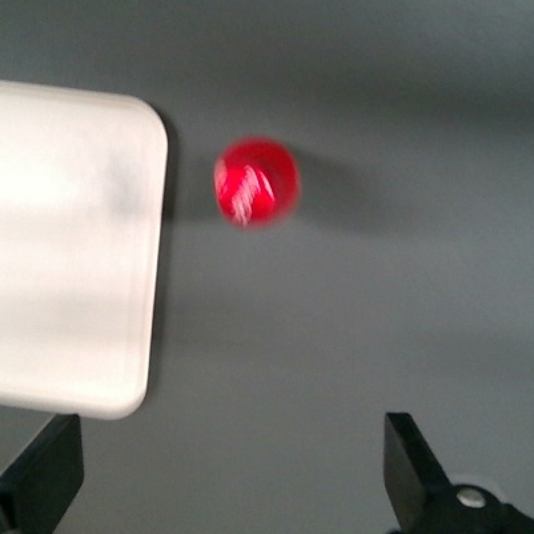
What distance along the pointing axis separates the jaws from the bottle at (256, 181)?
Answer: 6.3 inches
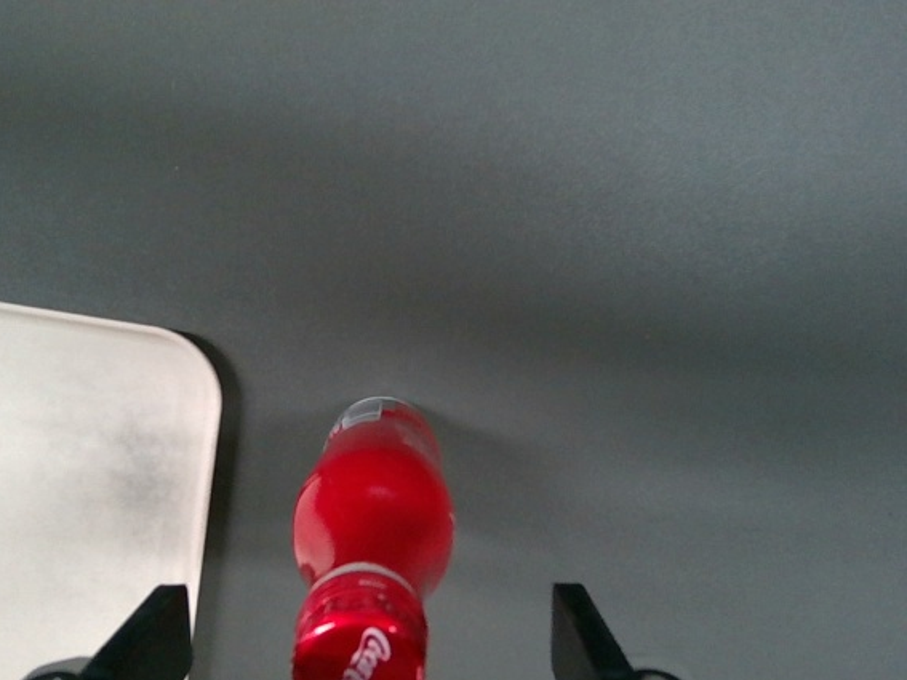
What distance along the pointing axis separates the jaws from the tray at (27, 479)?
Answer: 5.4 inches
